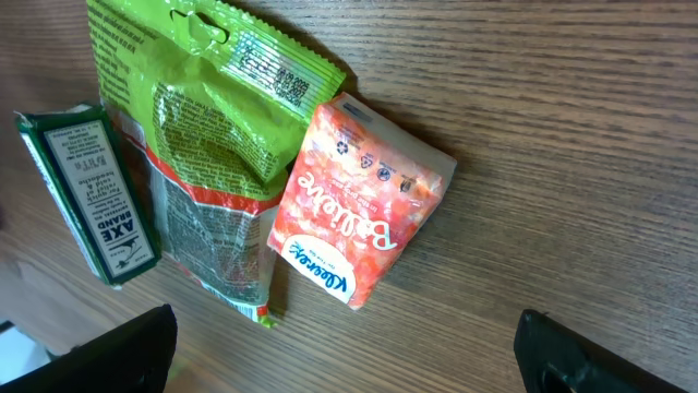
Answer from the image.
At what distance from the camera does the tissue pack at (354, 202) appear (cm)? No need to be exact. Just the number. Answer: 13
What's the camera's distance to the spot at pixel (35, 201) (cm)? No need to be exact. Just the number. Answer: 33
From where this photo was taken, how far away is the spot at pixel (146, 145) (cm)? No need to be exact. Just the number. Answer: 17
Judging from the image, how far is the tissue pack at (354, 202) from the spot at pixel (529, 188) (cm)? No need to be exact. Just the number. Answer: 6
